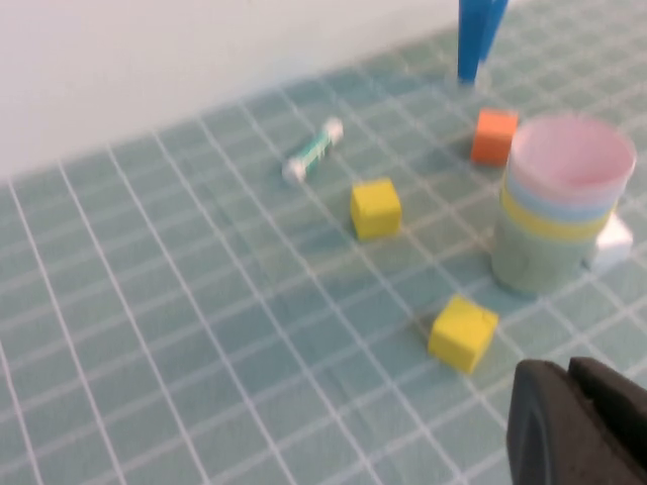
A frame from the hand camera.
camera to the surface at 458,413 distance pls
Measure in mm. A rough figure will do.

437 millimeters

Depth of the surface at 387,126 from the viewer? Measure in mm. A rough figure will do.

645 millimeters

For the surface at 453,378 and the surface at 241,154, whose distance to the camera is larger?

the surface at 241,154

